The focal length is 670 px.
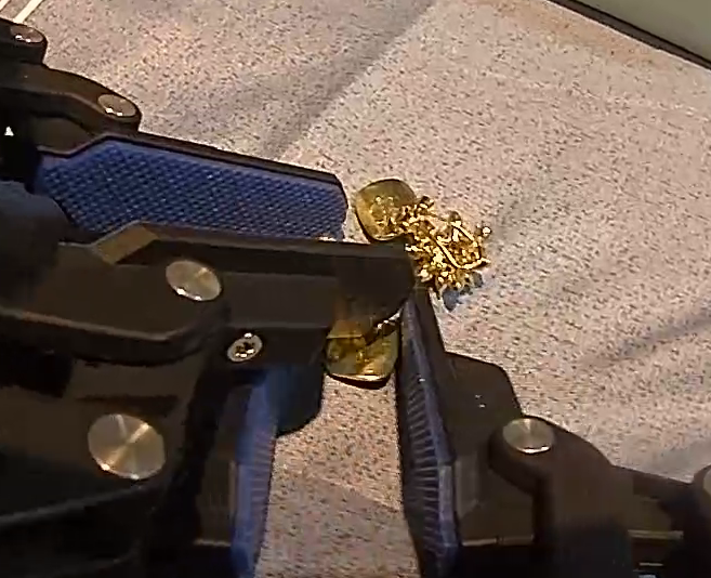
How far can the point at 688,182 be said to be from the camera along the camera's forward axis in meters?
0.145

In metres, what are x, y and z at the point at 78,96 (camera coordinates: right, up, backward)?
(-0.046, 0.030, -0.100)

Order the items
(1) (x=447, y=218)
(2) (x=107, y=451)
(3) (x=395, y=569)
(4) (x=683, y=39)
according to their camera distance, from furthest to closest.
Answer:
(4) (x=683, y=39) → (1) (x=447, y=218) → (3) (x=395, y=569) → (2) (x=107, y=451)

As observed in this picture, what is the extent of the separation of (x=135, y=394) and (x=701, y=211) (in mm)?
129

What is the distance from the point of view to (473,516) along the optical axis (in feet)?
0.253

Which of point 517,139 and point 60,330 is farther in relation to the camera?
point 517,139

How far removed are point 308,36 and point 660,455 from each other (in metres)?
0.136

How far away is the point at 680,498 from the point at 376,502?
0.169 feet

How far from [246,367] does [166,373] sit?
0.021 metres

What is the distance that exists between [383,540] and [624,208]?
0.088m

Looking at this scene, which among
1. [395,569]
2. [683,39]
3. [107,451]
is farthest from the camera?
[683,39]

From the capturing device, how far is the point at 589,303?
0.130 m

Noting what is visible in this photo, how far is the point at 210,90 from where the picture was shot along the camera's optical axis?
163 mm

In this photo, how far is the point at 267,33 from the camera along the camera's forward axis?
0.172 metres

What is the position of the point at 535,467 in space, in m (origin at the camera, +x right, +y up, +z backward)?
(0.022, -0.023, -0.080)

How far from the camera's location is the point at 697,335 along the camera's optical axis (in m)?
0.123

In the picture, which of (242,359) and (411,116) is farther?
(411,116)

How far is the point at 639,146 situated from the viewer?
0.497 ft

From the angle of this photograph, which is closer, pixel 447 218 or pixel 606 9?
pixel 447 218

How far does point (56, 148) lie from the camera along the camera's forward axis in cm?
9.3

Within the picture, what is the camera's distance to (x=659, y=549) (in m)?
0.073

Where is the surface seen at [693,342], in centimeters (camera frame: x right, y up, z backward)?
(6.7, -1.4, -12.2)

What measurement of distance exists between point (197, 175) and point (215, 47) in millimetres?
78
